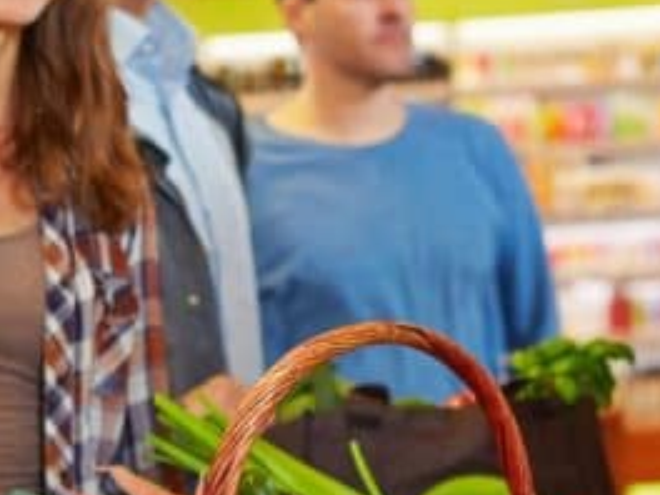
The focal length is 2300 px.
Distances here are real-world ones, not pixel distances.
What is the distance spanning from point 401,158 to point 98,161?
168 centimetres

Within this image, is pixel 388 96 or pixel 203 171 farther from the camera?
pixel 388 96

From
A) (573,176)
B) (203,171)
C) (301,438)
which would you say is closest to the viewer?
(301,438)

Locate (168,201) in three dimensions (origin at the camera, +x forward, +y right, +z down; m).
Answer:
(3.59, -0.25, -0.07)

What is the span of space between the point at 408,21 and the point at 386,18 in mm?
116

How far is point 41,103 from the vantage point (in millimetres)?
3180

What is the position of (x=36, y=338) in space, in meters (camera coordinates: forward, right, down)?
(3.04, -0.39, 0.12)

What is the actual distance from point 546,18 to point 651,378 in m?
1.75

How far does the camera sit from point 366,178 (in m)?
4.72

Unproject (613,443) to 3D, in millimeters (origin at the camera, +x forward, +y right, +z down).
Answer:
(6470, 801, 553)

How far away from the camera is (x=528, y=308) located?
4.88m

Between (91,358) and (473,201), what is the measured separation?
5.88 ft

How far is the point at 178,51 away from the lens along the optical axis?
401 cm

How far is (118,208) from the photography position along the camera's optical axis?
3161 millimetres

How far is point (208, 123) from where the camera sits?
13.2 feet

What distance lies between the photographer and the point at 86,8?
10.7 feet

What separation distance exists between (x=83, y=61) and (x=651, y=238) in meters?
7.24

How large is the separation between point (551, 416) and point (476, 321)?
139 centimetres

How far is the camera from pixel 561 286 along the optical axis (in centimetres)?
1031

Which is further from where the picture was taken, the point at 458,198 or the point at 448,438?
the point at 458,198

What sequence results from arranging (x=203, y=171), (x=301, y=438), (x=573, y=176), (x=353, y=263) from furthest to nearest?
(x=573, y=176)
(x=353, y=263)
(x=203, y=171)
(x=301, y=438)

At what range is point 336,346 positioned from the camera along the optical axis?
231cm
